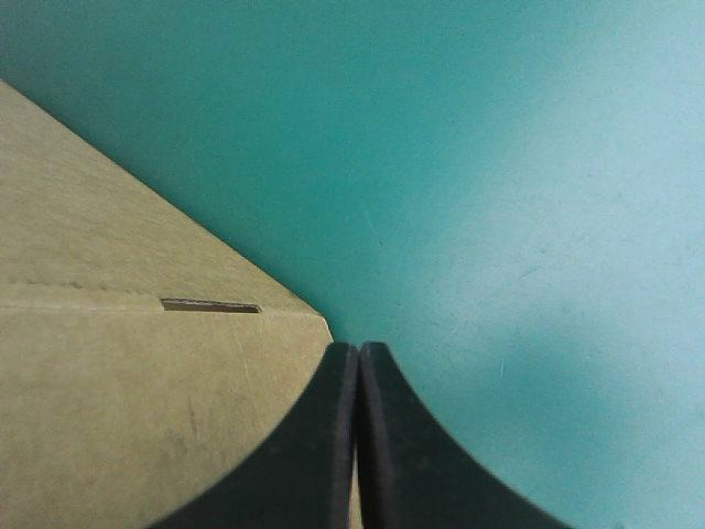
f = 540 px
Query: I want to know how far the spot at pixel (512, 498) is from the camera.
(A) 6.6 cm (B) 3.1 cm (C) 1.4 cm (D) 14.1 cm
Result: A
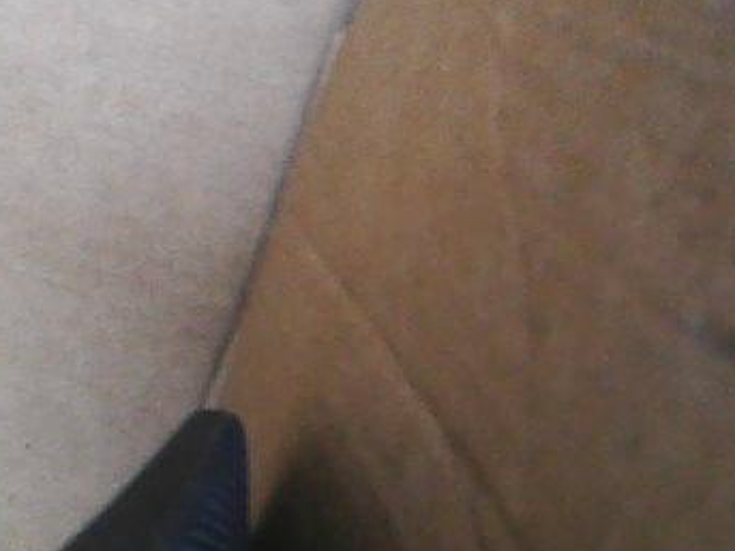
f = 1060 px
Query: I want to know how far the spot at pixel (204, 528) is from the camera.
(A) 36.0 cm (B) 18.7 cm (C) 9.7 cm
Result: C
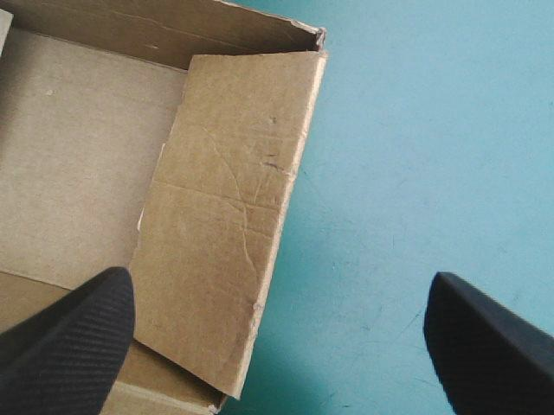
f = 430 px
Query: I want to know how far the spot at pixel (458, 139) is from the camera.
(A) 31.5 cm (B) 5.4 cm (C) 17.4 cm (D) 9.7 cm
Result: A
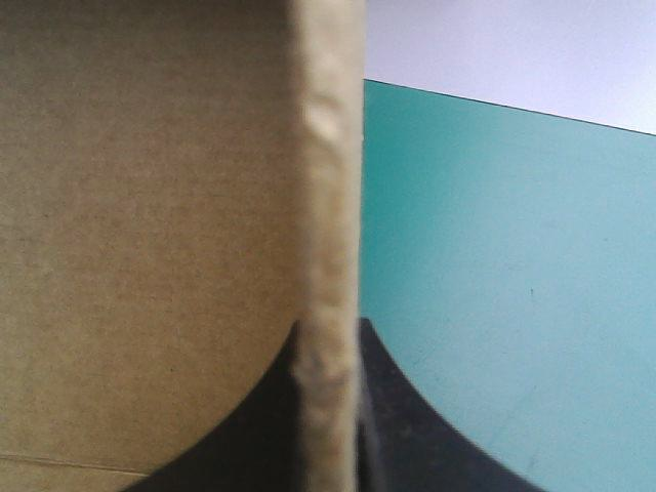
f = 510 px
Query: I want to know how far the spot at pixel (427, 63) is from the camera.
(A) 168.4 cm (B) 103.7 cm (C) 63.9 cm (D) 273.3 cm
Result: C
